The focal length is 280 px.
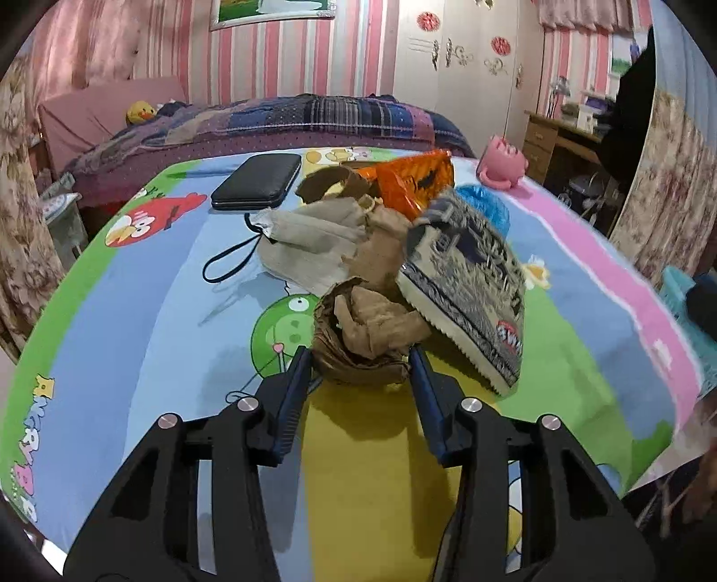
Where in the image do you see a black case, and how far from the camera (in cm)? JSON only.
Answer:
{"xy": [257, 181], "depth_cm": 28.5}

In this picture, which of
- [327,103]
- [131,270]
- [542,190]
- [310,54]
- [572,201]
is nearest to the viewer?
[131,270]

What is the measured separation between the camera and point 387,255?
0.495 feet

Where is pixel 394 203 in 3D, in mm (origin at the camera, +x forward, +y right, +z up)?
(170, 22, 52)

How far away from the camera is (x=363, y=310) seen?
0.375ft

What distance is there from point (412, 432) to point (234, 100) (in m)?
3.312

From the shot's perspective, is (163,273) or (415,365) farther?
(163,273)

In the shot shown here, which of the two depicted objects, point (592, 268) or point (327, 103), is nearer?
point (592, 268)

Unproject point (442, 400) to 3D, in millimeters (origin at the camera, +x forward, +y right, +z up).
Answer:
(81, 27, -37)

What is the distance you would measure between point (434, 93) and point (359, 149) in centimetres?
226.9

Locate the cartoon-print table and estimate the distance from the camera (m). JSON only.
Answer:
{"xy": [148, 323], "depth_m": 0.142}

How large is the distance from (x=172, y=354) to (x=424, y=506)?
0.148 metres

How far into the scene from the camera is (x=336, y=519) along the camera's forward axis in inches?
3.07

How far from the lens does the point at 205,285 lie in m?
0.172

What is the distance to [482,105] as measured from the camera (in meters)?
2.057

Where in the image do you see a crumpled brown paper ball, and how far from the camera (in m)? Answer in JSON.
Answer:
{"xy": [367, 336], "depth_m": 0.108}

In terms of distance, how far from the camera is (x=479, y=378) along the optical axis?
0.131m

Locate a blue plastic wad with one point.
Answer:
(485, 208)

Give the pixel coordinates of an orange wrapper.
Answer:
(412, 184)

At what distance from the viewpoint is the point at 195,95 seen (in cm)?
213.7

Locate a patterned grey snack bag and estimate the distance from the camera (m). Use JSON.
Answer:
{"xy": [470, 278], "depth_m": 0.123}

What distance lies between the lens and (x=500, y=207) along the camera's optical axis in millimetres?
205

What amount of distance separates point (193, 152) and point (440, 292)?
4.050 feet
